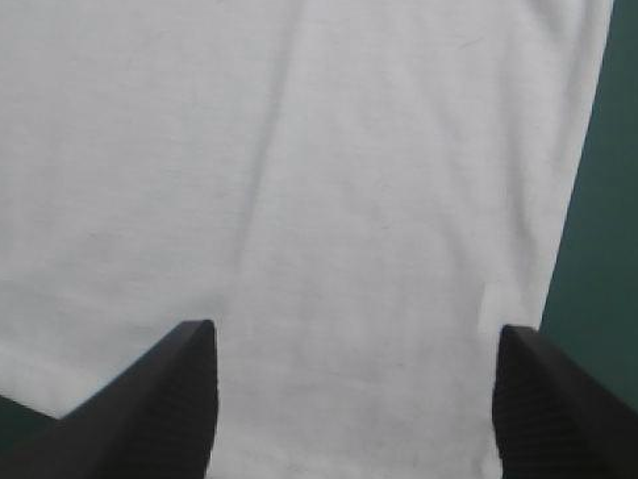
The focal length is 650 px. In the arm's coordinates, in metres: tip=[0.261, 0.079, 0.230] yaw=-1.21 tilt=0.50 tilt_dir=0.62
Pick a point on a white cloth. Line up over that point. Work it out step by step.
White cloth: at (292, 129)
Going straight down, the gripper lands at: (397, 319)
Gap right in the image ≈ -0.047 m
Gap up in the image ≈ 0.081 m
Image right, in the arm's axes = (cos(yaw), sin(yaw)) = (cos(-1.21), sin(-1.21)) = (0.353, -0.936)
Image up, in the arm's axes = (-sin(yaw), cos(yaw)) = (0.936, 0.353)
Move = gap right × image right + gap up × image up = -0.047 × (0.353, -0.936) + 0.081 × (0.936, 0.353) = (0.059, 0.073) m
New position = tip + move = (0.261, 0.079) + (0.059, 0.073) = (0.320, 0.152) m
Length of the move = √(0.059² + 0.073²) = 0.094 m
Lined up already (within 0.02 m)? 0.094 ≥ 0.02, so no
